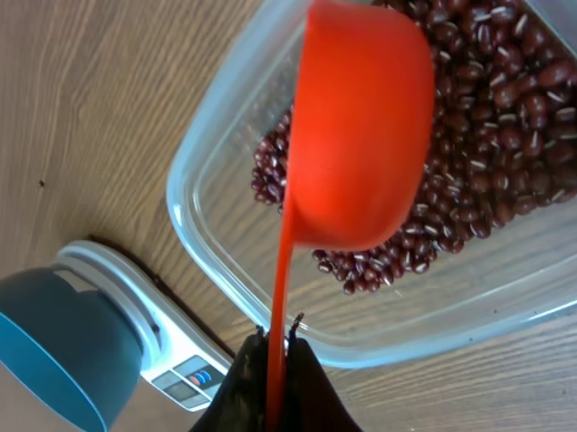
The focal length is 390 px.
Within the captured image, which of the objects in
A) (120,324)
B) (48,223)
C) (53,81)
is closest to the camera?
(53,81)

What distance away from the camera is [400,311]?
9.26 inches

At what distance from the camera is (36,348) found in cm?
39.6

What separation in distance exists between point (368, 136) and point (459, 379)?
0.737 ft

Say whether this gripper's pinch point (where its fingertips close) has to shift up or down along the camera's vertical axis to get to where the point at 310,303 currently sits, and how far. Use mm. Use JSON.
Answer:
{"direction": "down", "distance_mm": 26}

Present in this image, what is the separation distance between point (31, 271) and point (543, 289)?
14.33 inches

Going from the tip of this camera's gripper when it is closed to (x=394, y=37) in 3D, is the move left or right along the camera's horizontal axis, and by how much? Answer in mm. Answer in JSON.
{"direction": "right", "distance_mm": 22}

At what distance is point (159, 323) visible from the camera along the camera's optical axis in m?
0.35

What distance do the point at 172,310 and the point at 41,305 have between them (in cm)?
10.1

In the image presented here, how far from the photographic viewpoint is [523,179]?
4.95 inches

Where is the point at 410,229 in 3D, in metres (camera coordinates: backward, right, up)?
(-0.161, 0.050, -0.006)

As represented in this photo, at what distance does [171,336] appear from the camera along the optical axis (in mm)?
351

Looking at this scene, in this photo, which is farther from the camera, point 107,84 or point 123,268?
point 123,268

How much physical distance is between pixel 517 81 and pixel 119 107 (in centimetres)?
23.5

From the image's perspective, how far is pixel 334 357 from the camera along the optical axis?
0.17 m

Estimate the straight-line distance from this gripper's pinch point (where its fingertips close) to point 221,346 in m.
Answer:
0.29

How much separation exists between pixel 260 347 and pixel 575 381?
0.675ft

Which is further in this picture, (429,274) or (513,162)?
(429,274)

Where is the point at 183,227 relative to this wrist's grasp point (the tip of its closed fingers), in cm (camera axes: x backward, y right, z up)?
(-7.3, -4.5, 2.9)

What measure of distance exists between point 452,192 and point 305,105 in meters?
0.09

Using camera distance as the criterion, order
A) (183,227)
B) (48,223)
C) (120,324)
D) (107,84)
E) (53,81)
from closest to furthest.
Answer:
(183,227), (107,84), (53,81), (120,324), (48,223)

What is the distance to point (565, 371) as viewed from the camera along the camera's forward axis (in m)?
0.20

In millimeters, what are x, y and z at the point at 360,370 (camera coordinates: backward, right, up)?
(-284, 52, -113)

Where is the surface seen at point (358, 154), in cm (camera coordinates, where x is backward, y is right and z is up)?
(-7.4, 1.3, 1.2)

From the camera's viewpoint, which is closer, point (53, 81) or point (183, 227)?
point (183, 227)

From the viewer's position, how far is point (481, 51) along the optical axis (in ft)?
0.39

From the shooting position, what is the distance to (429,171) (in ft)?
0.49
